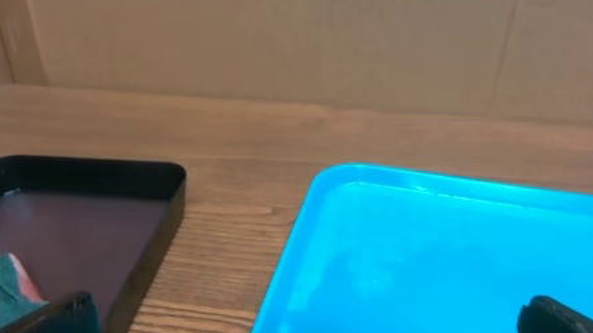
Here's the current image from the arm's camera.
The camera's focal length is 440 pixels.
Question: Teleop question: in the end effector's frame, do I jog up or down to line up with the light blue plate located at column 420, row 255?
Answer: down

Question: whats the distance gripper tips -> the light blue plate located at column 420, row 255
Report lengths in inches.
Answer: 10.8

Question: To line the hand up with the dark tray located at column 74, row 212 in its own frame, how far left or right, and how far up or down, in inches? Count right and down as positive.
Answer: [-8.2, 5.4]

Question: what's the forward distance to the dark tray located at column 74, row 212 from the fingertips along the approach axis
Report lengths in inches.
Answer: 10.0

